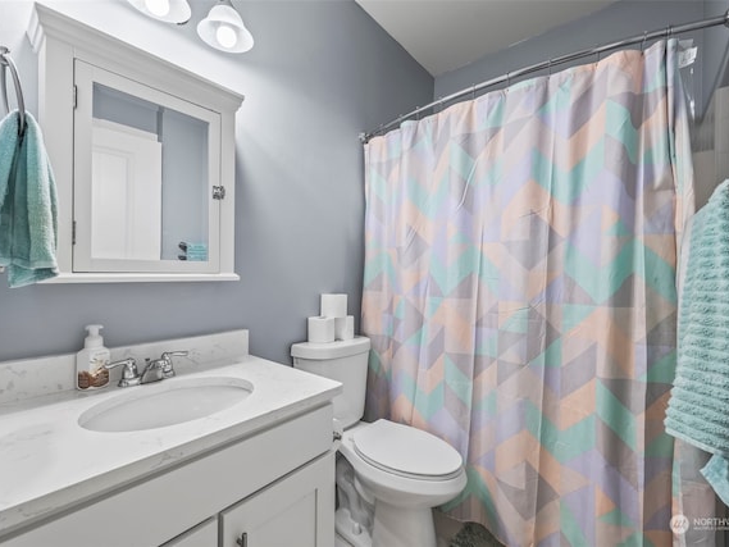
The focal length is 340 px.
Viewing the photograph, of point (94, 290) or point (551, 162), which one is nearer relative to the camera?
point (94, 290)

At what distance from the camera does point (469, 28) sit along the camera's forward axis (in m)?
1.99

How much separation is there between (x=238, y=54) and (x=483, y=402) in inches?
66.0

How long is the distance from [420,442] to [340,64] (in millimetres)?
1824

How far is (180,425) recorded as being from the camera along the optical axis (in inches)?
28.5

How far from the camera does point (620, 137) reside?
1131 millimetres

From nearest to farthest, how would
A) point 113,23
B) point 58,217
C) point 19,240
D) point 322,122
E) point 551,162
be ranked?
point 19,240 → point 58,217 → point 113,23 → point 551,162 → point 322,122

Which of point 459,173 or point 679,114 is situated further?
point 459,173

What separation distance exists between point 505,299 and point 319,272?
829 mm

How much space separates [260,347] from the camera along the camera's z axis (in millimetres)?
1393

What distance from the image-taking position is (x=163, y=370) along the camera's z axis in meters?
1.02

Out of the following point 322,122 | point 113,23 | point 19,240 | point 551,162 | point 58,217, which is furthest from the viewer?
point 322,122

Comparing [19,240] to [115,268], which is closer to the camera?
[19,240]

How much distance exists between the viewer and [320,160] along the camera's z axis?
64.9 inches

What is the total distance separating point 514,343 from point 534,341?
0.23ft

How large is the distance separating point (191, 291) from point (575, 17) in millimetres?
2393

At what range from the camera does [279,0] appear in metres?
1.45

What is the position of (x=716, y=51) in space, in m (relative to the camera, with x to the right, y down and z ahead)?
(1.26, -0.79, 1.27)

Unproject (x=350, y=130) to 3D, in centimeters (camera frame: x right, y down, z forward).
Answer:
(-8, -76, 182)

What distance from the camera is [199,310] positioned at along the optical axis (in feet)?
3.92

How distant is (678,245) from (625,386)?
1.54ft

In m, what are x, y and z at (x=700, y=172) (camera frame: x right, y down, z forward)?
(1.03, -0.31, 1.09)

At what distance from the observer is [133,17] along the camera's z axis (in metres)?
1.04
